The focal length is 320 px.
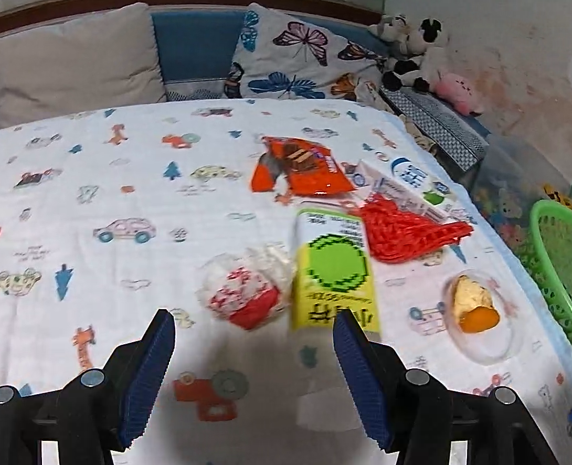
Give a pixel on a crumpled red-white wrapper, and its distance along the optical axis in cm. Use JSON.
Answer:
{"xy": [247, 292], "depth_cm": 18.5}

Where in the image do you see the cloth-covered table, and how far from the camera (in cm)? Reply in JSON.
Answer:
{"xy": [53, 213], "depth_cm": 24.5}

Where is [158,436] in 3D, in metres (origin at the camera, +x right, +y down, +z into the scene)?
(-0.070, 0.119, 0.149)

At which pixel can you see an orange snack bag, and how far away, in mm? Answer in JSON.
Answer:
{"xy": [303, 168], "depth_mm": 317}

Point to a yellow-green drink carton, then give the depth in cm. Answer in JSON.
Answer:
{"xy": [334, 271], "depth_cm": 20.5}

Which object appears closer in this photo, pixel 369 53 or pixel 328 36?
pixel 328 36

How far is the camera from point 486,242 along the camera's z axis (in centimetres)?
33.7

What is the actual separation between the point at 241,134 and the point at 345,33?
42.21 inches

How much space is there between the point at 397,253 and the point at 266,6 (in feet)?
4.553

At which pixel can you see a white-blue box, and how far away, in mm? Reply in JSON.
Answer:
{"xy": [408, 184], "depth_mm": 301}

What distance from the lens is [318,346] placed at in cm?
21.4

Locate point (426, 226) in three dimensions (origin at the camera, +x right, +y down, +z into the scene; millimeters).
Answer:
(121, -5, 258)

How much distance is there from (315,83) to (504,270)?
0.943 meters

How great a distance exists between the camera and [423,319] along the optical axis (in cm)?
24.6

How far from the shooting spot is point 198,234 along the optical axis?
0.864 ft

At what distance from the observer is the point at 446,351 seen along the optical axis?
227 mm

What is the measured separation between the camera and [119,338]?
18.6 cm

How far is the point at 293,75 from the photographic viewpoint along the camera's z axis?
1.027 m

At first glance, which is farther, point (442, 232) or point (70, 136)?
point (70, 136)

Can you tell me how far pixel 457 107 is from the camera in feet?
3.459

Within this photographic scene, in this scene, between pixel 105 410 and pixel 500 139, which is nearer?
pixel 105 410

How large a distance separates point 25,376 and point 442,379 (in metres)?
0.299

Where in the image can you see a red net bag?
(405, 231)
